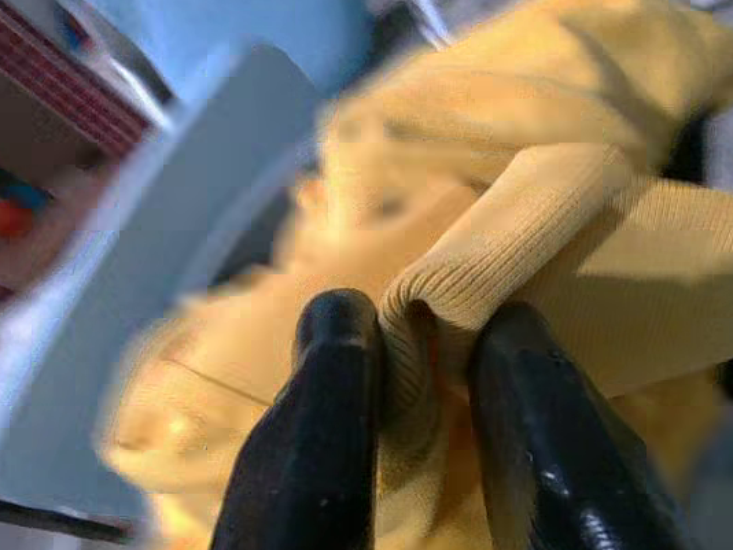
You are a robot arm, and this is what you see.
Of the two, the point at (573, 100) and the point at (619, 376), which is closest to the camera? the point at (619, 376)
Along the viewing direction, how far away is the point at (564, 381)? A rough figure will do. 0.07 m
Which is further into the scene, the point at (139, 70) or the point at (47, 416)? the point at (139, 70)
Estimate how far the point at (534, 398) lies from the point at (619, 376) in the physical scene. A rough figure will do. 0.06 m
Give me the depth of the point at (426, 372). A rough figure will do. 0.08 m
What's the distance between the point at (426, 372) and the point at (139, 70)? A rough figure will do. 0.89 m
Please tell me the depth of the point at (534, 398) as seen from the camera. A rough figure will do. 0.07 m
